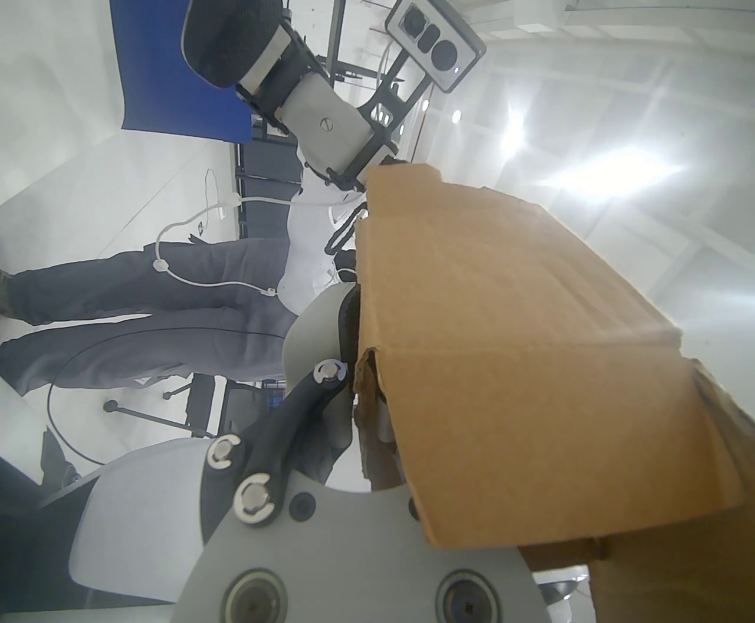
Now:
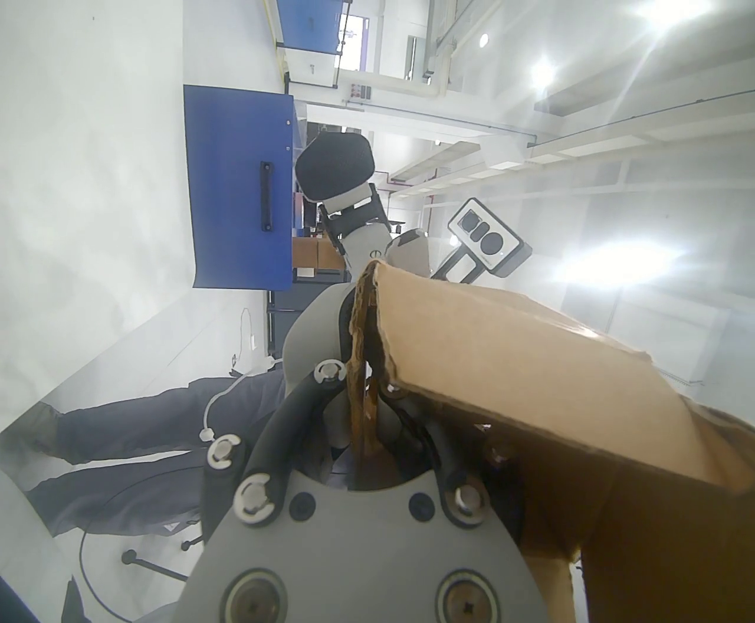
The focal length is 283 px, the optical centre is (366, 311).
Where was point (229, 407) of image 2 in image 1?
[189, 271]
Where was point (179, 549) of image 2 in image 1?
[161, 398]
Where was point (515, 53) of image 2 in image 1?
out of view
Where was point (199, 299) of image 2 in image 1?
[151, 152]
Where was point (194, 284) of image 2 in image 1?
[124, 125]
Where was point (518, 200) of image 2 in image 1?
[538, 78]
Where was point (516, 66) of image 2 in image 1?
out of view
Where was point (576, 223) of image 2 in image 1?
[591, 119]
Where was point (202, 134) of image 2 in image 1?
out of view
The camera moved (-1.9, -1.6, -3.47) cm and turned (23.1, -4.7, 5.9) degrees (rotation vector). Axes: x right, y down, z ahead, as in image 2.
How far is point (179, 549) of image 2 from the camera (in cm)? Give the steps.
In image 1: (161, 398)
Lens distortion: too large to triangulate
Estimated depth ≈ 164.2 cm
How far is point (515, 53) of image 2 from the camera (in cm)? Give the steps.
In image 1: out of view, so can't triangulate
Estimated depth ≈ 411.5 cm
